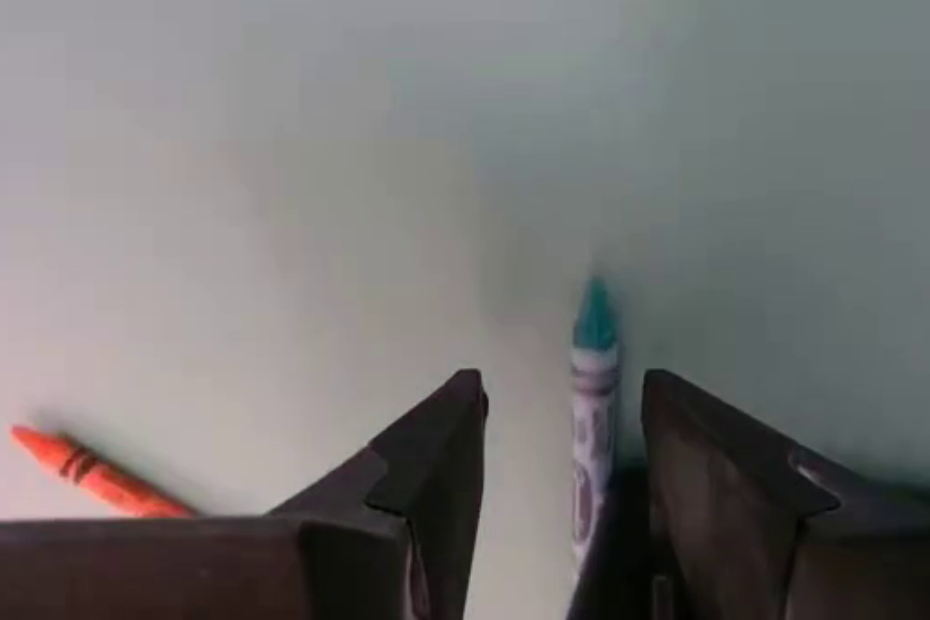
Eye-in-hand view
Vertically, in the gripper's view, how far is the teal crayon located at (593, 411) from the jaws' center line in centimetres?
Answer: down: 1.9
Calculate the tool-frame translation, excluding approach, that aligns the gripper with the orange crayon located at (92, 471). Report lengths in centimetres.
Answer: left: 15.5 / down: 7.1
How far ahead of the fingertips is the teal crayon located at (593, 411), measured along the gripper's pointing direction in centimetres?
Answer: 2.8
Determine the left-right offset of the teal crayon located at (593, 411) from the fingertips. Report lengths in centimetres.
Answer: right: 1.0
How deep is the orange crayon located at (92, 471) relative to the fingertips, in the gripper's pointing direction in centimetres?
Answer: 7.3
